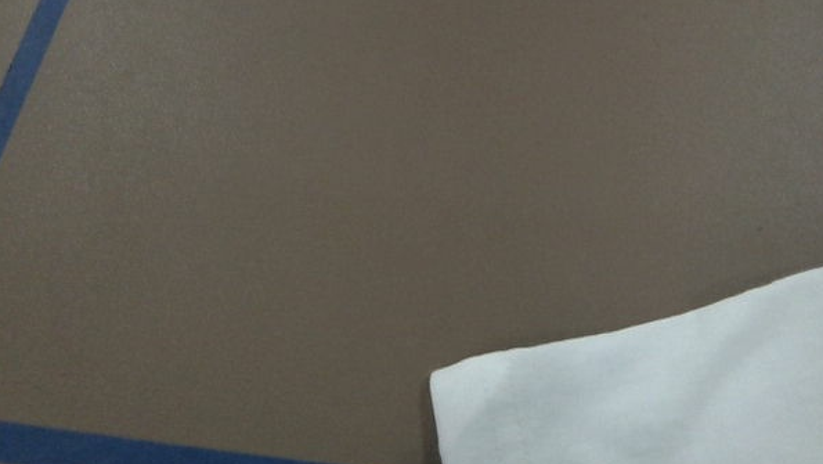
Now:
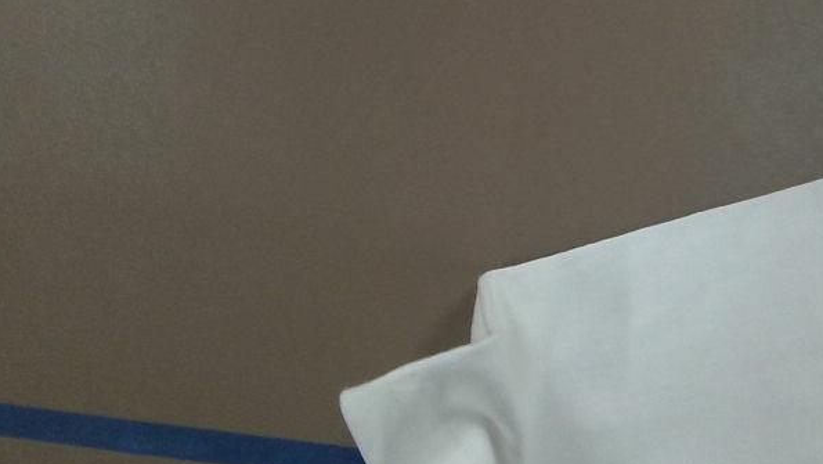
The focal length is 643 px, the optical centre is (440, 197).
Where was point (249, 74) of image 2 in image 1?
[407, 41]
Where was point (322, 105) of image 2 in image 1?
[498, 77]
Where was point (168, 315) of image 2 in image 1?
[336, 326]
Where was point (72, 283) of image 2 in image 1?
[215, 287]
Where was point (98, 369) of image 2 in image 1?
[255, 394]
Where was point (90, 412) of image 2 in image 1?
[249, 449]
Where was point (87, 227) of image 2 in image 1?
[229, 220]
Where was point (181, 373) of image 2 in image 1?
[360, 399]
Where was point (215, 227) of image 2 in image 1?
[384, 220]
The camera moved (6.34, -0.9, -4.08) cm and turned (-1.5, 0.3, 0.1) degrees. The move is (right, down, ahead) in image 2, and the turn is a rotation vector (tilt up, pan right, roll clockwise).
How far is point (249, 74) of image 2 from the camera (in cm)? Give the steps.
Match in image 1: (407, 41)
Lens distortion: small
Without the rotation = (407, 41) rotated by (1.5, -0.3, -0.1) degrees = (403, 23)
Parallax in x = 403 - 249 = 154 px
Pixels from centre = 403 - 440 = -37 px
Depth = (focal length * move right - pixels from centre * move ahead) / parallax = (643 * 6.34 - (-37) * (-4.08)) / 154 = (4076.62 - 150.96) / 154 = 3925.66 / 154 = 25.5 cm
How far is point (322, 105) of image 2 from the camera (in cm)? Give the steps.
Match in image 1: (498, 77)
Lens distortion: small
Without the rotation = (498, 77) rotated by (1.5, -0.3, -0.1) degrees = (495, 59)
Parallax in x = 495 - 322 = 173 px
Pixels from centre = 495 - 440 = 55 px
Depth = (focal length * move right - pixels from centre * move ahead) / parallax = (643 * 6.34 - 55 * (-4.08)) / 173 = (4076.62 - (-224.4)) / 173 = 4301.02 / 173 = 24.9 cm
